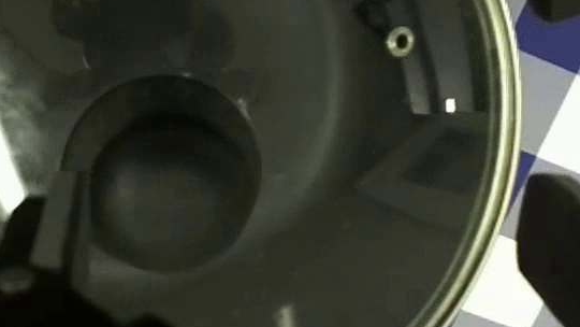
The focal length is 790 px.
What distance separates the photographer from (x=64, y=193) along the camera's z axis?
13.9cm

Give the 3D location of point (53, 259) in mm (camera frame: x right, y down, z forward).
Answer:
(-37, 15, 120)

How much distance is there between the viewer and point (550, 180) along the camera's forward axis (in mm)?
160

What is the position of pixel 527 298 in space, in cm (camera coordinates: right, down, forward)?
(11.8, 6.8, 43.5)

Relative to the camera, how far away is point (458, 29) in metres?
0.28

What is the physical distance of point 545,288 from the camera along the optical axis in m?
0.16

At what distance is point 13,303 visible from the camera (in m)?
0.11

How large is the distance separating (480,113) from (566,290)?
5.33 inches

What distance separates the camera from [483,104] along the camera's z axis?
0.28 meters

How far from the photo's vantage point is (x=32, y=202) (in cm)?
14.0

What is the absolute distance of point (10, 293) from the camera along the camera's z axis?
0.359ft

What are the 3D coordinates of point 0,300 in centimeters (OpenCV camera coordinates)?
(-4.1, 2.0, 10.8)

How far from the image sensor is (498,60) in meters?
0.27
